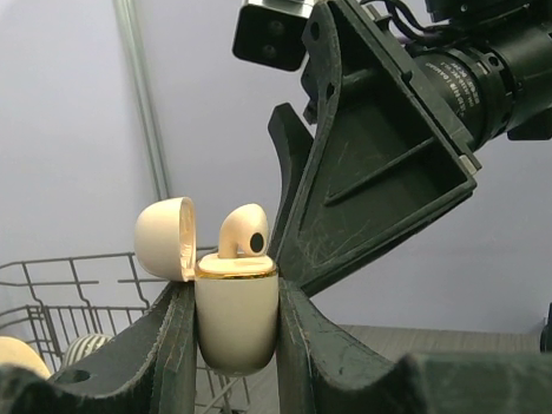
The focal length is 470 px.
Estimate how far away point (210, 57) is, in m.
0.900
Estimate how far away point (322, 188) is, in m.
0.176
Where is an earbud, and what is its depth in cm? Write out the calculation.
Position in the image: (243, 232)
Endpoints: (221, 231), (267, 231)
Size in the image = 267 - 221 = 46 px
True size: about 1.3 cm
Distance from the camera = focal length * true size / size in the image = 470 * 1.3 / 46 = 13.3 cm
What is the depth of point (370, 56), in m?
0.184
